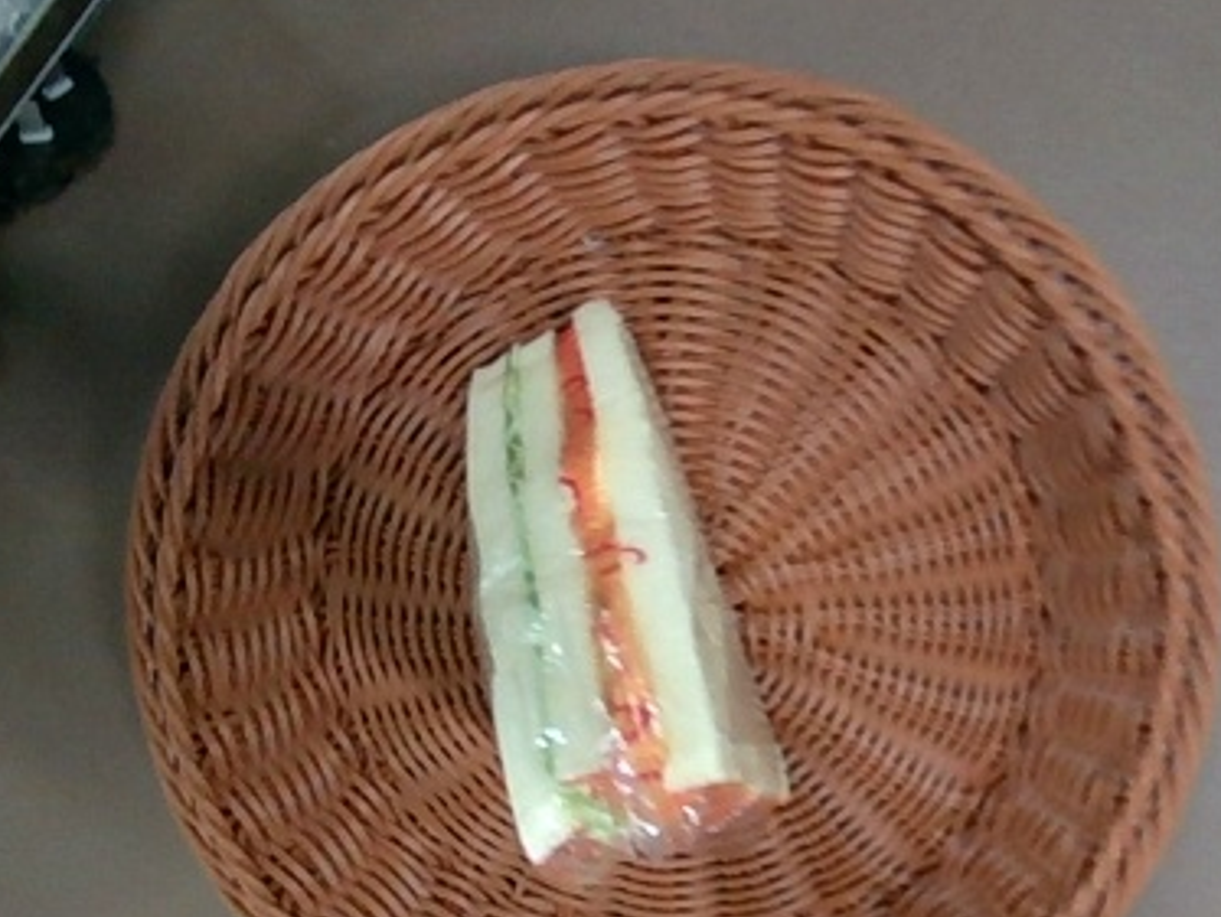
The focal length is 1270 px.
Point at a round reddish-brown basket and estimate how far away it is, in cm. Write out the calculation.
Pixel: (932, 438)
Edges: (132, 597), (1216, 597)
Apparent size = 1216 − 132 = 1084 px
Actual size ≈ 28.9 cm
Depth = focal length × actual size ÷ apparent size = 1270 × 28.9 ÷ 1084 = 33.9 cm
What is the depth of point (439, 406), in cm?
37.1
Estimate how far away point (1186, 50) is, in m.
0.355
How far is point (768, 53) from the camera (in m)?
0.360
